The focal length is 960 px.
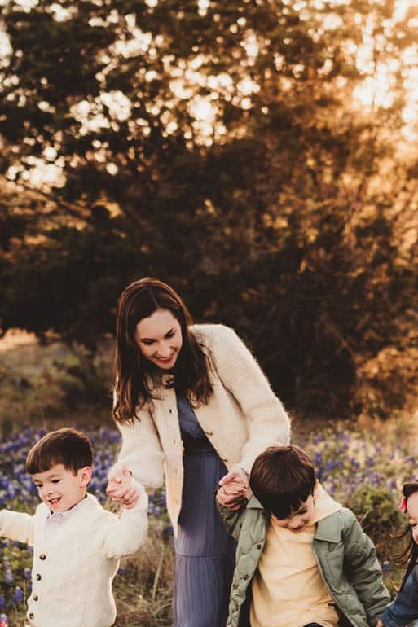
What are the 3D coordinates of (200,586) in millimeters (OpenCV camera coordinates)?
(-37, 1212, 4276)

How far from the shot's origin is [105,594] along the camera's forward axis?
14.1 ft

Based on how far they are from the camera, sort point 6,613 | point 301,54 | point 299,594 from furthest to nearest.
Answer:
point 301,54, point 6,613, point 299,594

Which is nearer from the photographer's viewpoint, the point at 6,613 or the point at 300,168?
the point at 6,613

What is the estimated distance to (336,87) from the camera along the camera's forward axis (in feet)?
36.3

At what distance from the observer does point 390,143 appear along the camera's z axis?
11169 millimetres

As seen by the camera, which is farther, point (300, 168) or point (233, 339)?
point (300, 168)

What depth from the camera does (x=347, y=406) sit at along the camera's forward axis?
1112 cm

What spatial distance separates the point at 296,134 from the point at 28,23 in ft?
11.6

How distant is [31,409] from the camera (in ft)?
38.5

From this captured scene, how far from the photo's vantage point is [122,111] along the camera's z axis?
11524 mm

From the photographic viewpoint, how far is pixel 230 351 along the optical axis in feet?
14.5

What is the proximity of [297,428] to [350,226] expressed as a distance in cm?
257

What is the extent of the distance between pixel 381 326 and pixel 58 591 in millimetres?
7513

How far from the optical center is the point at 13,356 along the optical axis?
17.4 meters

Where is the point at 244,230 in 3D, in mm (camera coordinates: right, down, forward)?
(410, -942, 10848)

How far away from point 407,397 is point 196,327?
7.30 metres

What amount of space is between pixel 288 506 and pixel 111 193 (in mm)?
8085

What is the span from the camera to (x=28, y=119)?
11762mm

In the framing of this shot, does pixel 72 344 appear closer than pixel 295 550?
No

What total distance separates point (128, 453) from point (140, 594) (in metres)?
1.91

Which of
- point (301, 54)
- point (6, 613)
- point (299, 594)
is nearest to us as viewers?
point (299, 594)

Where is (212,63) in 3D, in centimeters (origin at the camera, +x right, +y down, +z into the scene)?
(5, -287, 1108)
